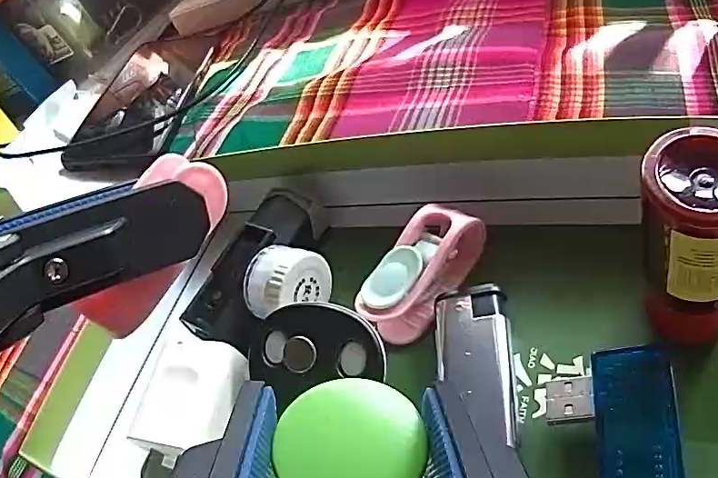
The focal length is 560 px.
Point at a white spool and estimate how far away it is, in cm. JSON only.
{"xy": [288, 276], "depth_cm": 18.2}
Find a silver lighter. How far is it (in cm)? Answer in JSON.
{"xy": [474, 349], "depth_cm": 15.5}
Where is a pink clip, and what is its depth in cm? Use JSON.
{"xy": [420, 272], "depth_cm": 16.8}
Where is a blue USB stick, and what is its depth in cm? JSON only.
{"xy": [633, 431], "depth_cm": 11.8}
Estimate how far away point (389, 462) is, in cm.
10.7
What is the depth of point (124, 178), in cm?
32.8
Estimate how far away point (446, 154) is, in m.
0.190
